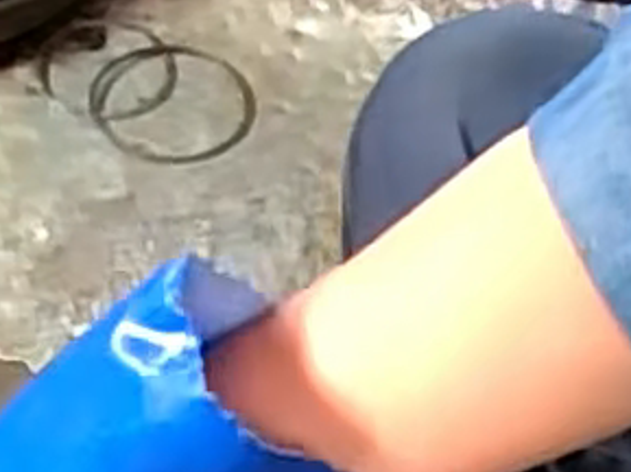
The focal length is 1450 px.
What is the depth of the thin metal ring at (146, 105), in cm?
127.8
